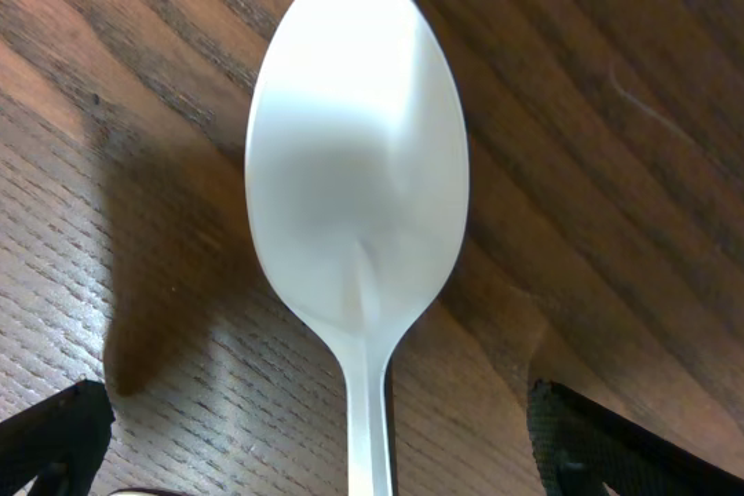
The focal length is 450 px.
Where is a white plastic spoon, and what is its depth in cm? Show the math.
Pixel: (361, 179)
Edge pixels: (255, 248), (460, 248)
Apparent size = 460 − 255 = 205 px
Physical size ≈ 3.7 cm
Distance from the camera = focal length × physical size / apparent size = 450 × 3.7 / 205 = 8.1 cm
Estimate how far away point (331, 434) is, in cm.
10.4
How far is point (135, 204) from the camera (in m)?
0.088
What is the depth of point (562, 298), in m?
0.093
